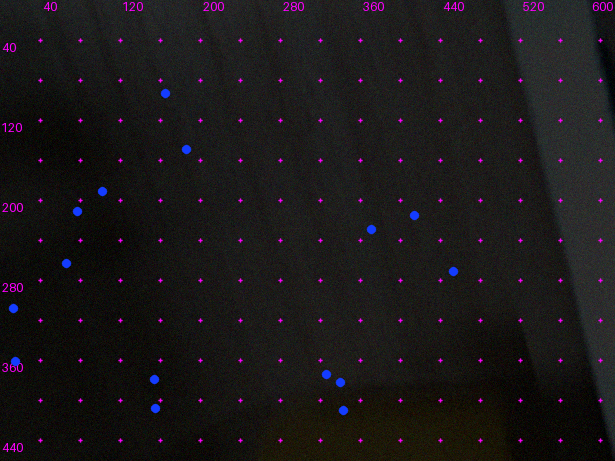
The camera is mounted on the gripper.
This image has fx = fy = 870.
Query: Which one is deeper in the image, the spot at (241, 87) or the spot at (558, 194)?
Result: The spot at (241, 87)
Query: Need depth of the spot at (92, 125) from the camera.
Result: About 16.6 centimeters
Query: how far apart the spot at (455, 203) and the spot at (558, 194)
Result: About 4.7 centimeters
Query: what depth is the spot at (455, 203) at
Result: About 15.7 centimeters
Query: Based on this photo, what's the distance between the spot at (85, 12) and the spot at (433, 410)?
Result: About 9.8 centimeters
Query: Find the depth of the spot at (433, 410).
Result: About 17.1 centimeters
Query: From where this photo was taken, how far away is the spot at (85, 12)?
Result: About 15.8 centimeters
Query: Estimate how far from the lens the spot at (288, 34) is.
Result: About 15.3 centimeters
